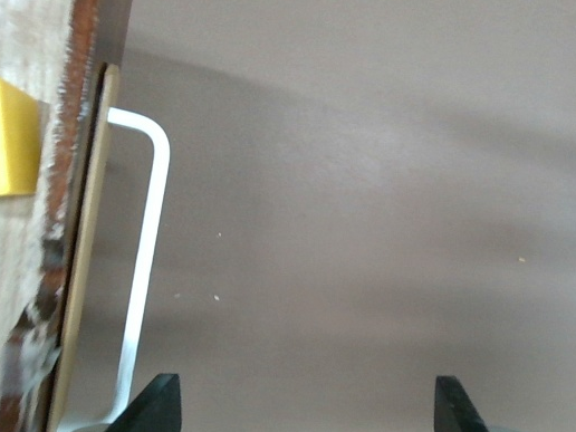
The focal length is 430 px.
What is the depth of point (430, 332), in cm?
44.2
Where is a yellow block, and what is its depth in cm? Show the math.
Position in the image: (8, 147)
Endpoints: (7, 83), (7, 194)
Span in the image = 194 - 83 = 111 px
Physical span ~ 4.8 cm
Distance from the camera = focal length * physical span / span in the image = 430 * 4.8 / 111 = 18.6 cm
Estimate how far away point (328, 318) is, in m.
0.410
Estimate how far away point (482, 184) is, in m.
0.443
